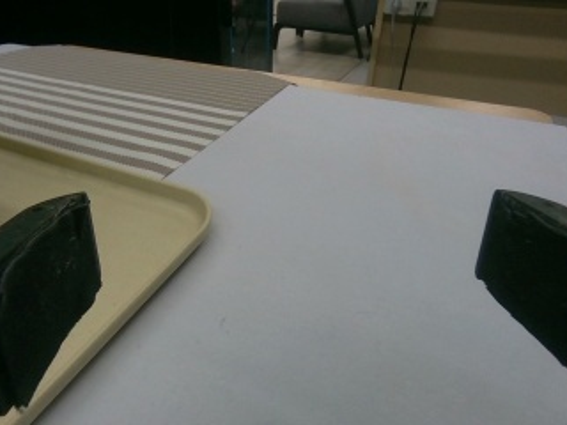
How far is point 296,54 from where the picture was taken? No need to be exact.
Approx. 331 cm.
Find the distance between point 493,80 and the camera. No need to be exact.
Approx. 135 cm.
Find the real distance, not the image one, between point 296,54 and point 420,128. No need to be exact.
Approx. 321 cm.
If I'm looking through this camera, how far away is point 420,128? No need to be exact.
Approx. 37 cm.
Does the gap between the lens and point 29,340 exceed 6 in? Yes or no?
No.
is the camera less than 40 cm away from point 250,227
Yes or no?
Yes.
